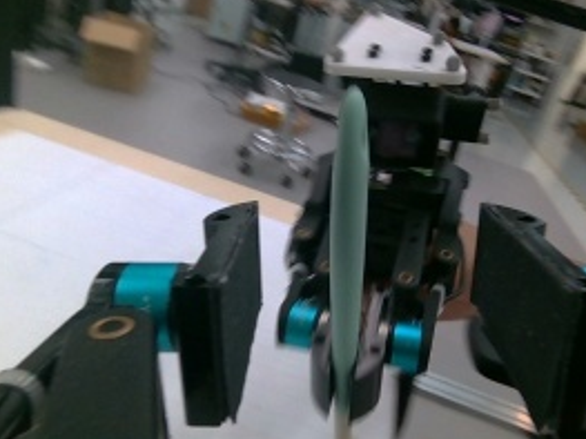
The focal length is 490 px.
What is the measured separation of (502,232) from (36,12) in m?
3.610

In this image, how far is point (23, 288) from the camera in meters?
0.378

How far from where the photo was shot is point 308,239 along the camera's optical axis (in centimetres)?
19.5

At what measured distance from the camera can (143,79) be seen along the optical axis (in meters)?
2.961

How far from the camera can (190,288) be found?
0.257 feet

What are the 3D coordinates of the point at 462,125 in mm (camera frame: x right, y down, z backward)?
(73, -40, -203)

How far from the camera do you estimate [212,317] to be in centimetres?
7.9

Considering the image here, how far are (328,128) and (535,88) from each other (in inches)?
99.20

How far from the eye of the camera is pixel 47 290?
383 millimetres

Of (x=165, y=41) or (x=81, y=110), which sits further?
(x=165, y=41)

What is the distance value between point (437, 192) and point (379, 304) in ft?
0.196

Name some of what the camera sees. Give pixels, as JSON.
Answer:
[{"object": "spatula", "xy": [350, 228]}]

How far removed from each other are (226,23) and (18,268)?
383.2 cm

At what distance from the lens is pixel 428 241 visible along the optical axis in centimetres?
19.7

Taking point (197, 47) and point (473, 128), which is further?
point (197, 47)

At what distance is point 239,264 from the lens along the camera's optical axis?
0.090 meters

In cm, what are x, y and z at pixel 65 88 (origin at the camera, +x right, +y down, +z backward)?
(-124.4, -72.3, -272.1)

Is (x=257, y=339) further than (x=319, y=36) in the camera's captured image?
No
